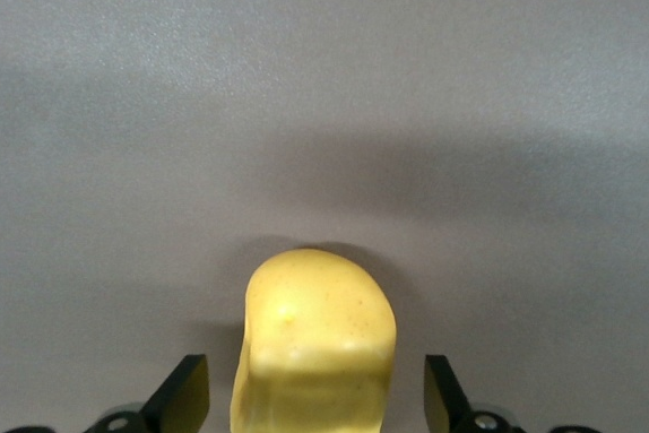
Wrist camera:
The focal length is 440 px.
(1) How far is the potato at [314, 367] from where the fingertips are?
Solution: 40 mm
